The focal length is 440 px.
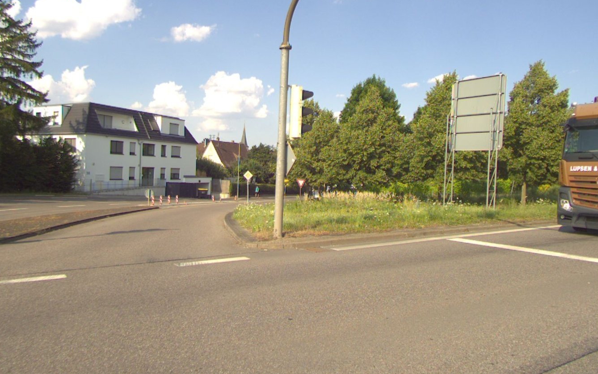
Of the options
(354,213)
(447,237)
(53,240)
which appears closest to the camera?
(53,240)

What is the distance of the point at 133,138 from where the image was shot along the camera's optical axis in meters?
52.0

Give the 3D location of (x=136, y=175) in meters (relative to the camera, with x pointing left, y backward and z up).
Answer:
(19.96, -52.63, 1.40)

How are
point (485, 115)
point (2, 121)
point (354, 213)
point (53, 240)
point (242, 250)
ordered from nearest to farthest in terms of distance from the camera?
point (242, 250)
point (53, 240)
point (354, 213)
point (485, 115)
point (2, 121)

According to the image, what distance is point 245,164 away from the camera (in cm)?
6988

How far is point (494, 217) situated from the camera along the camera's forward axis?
14.7 m

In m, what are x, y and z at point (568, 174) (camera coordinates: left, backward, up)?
(-7.37, -13.10, 0.34)

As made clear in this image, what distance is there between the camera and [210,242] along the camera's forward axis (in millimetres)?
10078

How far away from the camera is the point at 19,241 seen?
32.6 ft

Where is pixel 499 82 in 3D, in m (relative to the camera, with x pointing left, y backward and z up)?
(-7.67, -17.98, 3.90)

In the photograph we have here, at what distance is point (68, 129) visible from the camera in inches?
1832

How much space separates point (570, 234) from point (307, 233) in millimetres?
7293

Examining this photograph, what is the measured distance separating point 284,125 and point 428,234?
4.75m

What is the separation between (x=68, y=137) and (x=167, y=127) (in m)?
13.8

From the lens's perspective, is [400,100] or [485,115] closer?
[485,115]

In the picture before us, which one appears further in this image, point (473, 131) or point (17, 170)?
point (17, 170)

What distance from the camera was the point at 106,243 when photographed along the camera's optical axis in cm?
975

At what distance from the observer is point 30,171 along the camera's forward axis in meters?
36.9

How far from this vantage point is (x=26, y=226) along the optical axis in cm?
1259

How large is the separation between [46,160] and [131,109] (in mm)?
16575

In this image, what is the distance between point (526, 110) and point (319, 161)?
53.6 feet

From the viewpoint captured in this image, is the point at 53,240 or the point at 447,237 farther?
the point at 447,237

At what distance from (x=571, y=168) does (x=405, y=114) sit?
53.2m
